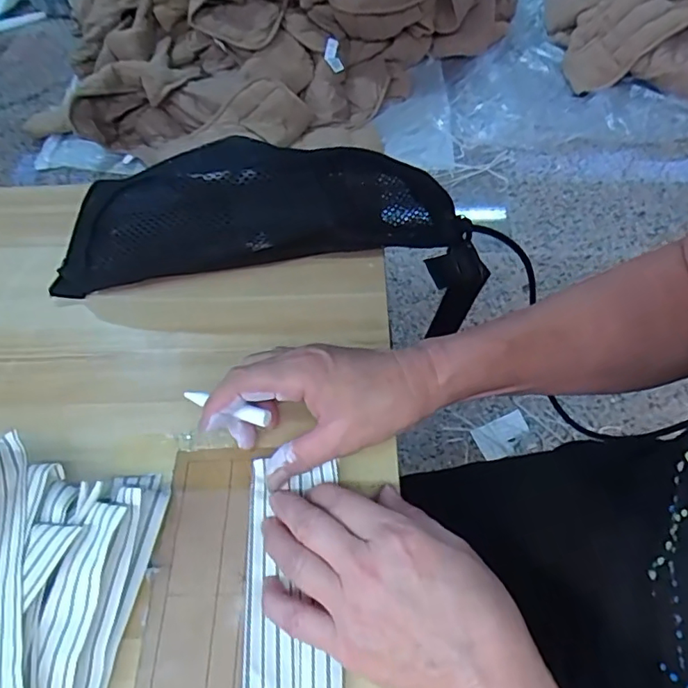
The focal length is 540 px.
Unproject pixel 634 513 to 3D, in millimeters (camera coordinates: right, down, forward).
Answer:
(216, 127, 402)

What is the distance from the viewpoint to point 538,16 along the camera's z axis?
206.7cm

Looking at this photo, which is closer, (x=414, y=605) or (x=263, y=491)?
(x=414, y=605)

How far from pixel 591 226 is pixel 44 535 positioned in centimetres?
152.0

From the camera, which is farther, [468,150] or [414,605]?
[468,150]

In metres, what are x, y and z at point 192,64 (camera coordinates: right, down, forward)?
(-0.503, -0.930, 1.797)

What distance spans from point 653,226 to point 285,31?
1.273 m

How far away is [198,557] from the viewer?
0.310 m

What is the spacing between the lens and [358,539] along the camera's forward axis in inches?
10.53

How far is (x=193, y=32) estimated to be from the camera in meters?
1.728

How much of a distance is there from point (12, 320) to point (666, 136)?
186.5cm

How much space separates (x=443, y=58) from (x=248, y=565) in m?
2.040

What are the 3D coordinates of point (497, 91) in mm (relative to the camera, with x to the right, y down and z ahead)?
(528, -867, 1847)

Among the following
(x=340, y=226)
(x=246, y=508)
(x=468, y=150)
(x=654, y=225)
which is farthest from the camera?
(x=468, y=150)

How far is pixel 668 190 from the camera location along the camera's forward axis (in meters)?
1.538

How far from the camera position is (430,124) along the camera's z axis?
69.25 inches

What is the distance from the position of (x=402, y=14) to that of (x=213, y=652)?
76.77 inches

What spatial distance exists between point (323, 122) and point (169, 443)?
1.586 m

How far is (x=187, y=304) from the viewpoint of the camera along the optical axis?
0.416m

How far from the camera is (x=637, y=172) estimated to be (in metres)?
1.588

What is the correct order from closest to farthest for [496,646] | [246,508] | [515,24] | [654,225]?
[496,646] < [246,508] < [654,225] < [515,24]

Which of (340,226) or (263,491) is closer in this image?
(263,491)

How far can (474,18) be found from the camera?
6.180 ft
